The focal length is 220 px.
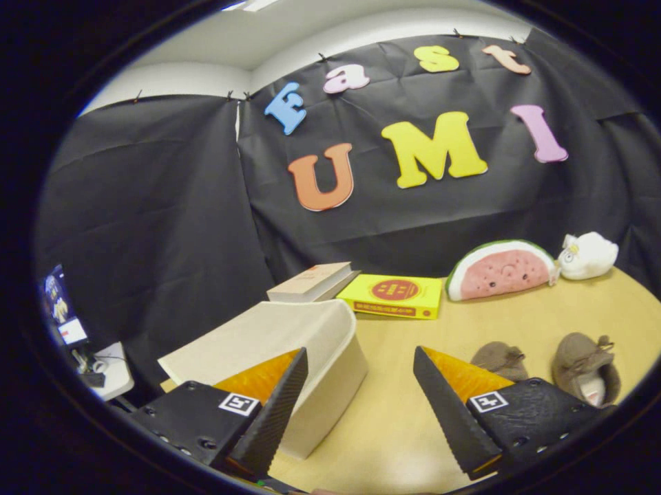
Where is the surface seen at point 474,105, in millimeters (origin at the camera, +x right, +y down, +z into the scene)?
(528, -663, 551)

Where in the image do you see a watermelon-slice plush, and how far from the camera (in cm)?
[500, 269], 41.7 cm

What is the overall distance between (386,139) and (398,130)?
67mm

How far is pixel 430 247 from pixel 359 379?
2.115ft

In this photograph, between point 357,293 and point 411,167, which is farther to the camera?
point 411,167

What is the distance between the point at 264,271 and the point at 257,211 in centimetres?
37.5

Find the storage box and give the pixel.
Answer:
(334, 378)

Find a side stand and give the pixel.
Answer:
[116,371]

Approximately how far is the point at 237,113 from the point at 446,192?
1.462 m

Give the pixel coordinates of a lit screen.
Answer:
(60,305)

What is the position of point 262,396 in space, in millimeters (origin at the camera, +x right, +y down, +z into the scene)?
(-37, 80, 78)

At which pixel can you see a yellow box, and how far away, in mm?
(394, 295), 523 mm

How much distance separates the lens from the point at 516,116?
1.522 ft

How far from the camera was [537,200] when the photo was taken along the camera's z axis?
52.7cm

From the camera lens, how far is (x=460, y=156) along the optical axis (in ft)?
2.134

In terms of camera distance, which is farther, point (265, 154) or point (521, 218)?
point (265, 154)

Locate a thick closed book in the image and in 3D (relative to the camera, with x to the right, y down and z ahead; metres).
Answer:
(313, 281), at (-0.051, 0.114, 0.645)

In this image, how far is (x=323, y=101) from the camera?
894mm

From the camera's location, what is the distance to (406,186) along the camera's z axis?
789 mm

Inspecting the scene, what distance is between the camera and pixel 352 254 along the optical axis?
95.5 cm

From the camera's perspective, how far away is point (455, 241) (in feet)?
2.397

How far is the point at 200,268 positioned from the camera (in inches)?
36.18
